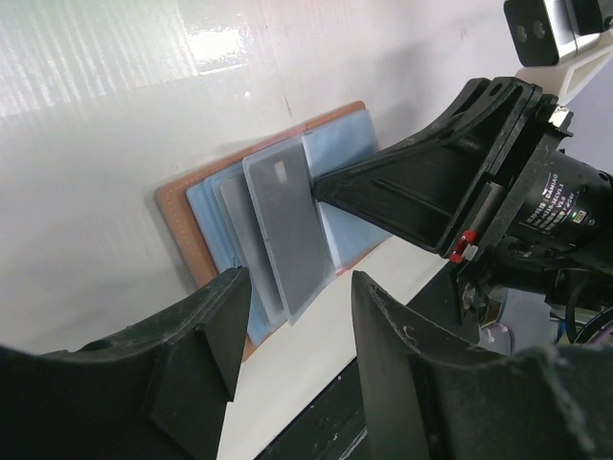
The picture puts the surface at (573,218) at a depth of 0.205 m.
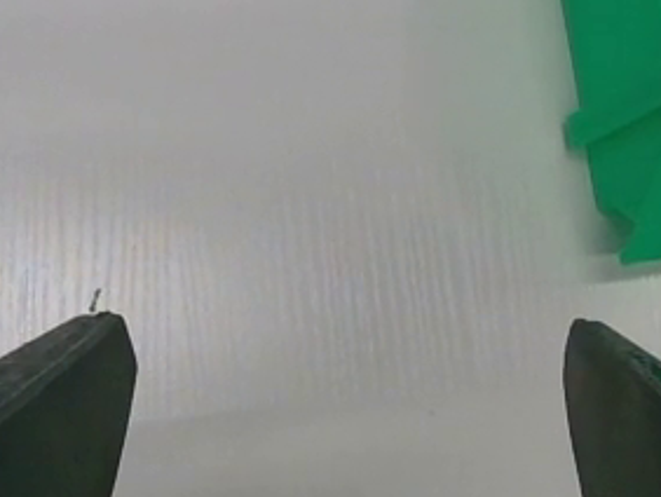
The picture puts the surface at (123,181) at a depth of 0.310 m.
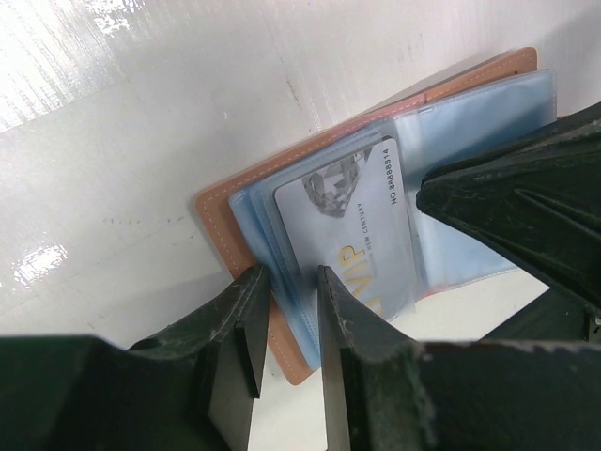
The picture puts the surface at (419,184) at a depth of 0.159 m.
